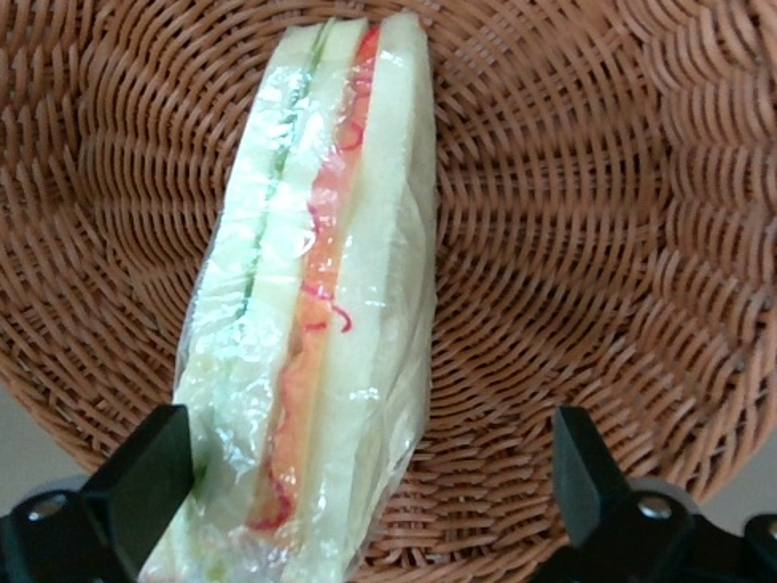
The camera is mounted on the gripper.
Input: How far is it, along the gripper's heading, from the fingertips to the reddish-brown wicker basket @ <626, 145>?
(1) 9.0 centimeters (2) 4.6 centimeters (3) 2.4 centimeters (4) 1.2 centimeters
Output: 2
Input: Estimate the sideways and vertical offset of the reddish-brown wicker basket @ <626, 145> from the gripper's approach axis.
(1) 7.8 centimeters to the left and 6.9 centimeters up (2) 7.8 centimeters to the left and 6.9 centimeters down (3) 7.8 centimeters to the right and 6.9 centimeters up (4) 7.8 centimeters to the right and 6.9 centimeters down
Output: 3
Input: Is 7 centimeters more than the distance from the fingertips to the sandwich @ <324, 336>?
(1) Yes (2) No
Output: 1
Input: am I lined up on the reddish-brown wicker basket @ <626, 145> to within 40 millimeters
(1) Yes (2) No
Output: 2
